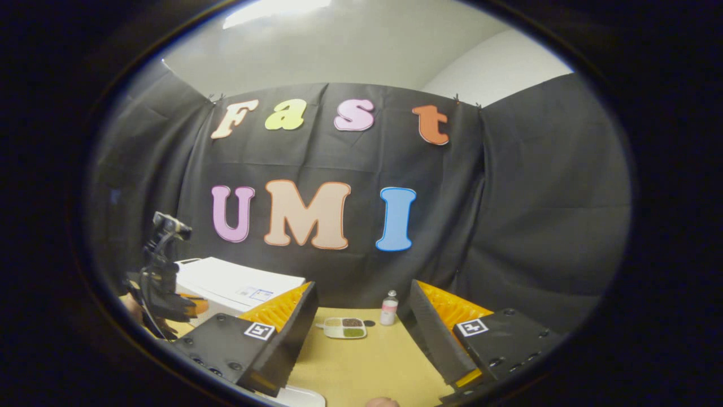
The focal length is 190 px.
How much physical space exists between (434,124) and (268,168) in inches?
34.62

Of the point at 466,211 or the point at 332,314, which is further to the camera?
the point at 466,211

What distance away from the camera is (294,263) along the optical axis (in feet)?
2.394

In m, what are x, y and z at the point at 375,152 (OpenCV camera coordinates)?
(0.060, -0.284, 0.794)

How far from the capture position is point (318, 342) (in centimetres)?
45.2

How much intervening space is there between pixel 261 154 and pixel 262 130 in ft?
0.526

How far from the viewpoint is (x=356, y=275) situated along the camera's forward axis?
758 mm

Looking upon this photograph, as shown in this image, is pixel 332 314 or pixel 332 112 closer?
pixel 332 314

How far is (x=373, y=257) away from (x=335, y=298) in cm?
29.1

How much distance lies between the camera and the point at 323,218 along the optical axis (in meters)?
0.754

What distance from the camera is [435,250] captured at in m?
0.792

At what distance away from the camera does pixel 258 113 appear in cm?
74.7

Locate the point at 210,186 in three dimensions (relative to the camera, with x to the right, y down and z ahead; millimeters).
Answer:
(-788, -122, 685)

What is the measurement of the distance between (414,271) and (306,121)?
38.51 inches

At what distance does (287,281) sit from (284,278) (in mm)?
25

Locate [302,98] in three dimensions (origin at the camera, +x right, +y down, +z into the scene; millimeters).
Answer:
(-331, -674, 788)

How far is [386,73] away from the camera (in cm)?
155.1

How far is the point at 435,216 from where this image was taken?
80.5cm

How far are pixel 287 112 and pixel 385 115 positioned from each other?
0.517m

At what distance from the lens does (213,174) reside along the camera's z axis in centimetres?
69.1
